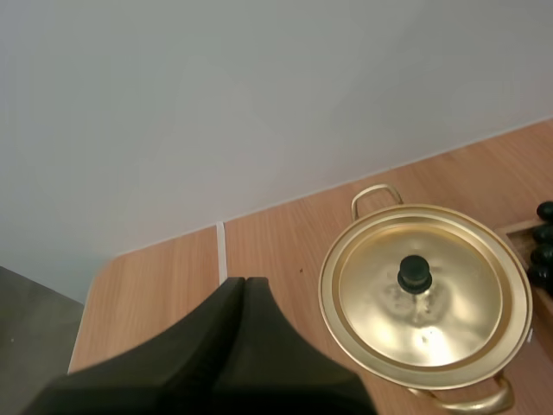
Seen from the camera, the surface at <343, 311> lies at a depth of 30 cm.
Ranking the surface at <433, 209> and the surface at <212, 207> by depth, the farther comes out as the surface at <212, 207>.
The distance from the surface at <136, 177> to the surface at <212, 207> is 11 cm.
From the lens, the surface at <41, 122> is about 35 cm away.
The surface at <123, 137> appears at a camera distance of 38 cm.
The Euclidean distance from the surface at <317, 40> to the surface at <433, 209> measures 20 cm.
